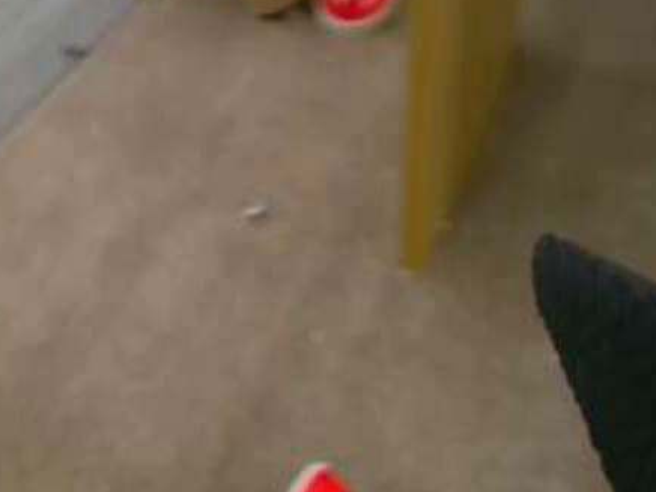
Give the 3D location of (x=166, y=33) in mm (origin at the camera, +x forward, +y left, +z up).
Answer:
(1091, 248, 243)

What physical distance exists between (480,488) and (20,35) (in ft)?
2.984

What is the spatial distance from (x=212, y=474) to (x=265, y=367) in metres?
0.100

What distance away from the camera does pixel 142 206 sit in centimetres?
82.2

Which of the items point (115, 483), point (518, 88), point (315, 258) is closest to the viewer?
point (115, 483)

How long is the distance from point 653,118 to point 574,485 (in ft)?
1.387

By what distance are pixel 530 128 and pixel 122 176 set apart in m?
0.476

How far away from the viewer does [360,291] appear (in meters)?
0.728

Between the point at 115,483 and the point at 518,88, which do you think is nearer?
the point at 115,483

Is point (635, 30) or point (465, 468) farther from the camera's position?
point (635, 30)

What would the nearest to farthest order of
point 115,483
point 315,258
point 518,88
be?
point 115,483 → point 315,258 → point 518,88

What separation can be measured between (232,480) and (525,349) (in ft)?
0.890

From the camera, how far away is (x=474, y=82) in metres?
0.801

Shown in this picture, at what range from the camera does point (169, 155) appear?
0.886 m

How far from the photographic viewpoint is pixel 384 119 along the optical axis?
918mm

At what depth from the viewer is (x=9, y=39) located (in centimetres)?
112.1

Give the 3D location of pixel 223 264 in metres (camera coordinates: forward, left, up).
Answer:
(0.758, 0.111, -0.014)

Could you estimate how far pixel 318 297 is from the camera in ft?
2.373

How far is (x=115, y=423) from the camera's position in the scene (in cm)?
62.8

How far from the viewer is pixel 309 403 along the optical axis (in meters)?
0.642

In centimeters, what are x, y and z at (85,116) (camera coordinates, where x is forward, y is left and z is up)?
(95.2, 33.0, 13.3)

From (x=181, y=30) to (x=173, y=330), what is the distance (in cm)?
50.7

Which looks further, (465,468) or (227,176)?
(227,176)
